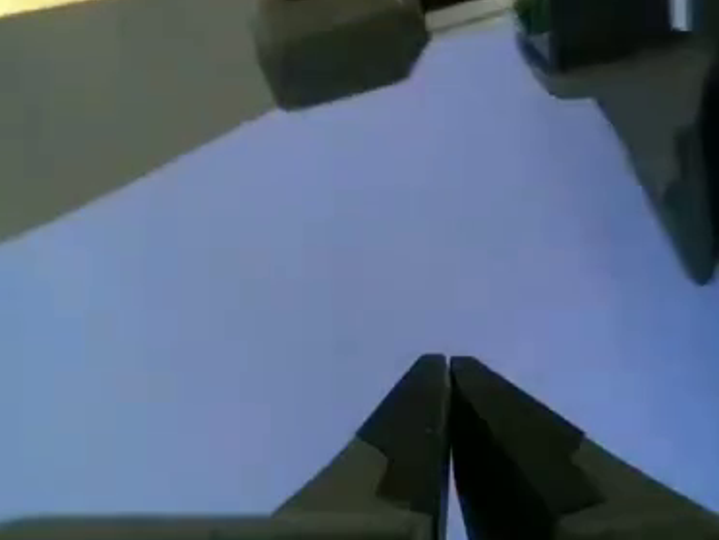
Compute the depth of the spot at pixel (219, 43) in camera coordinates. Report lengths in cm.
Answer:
31.7cm from the camera.
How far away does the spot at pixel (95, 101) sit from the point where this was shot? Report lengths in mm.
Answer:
It's roughly 314mm from the lens.
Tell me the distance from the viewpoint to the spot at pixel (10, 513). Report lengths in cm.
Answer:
Approximately 18.1cm.
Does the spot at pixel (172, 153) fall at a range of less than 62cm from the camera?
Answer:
Yes
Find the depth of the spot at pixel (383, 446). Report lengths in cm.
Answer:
Close to 7.2cm.
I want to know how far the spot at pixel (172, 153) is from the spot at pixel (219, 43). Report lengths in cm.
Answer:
The distance is about 6.5cm.
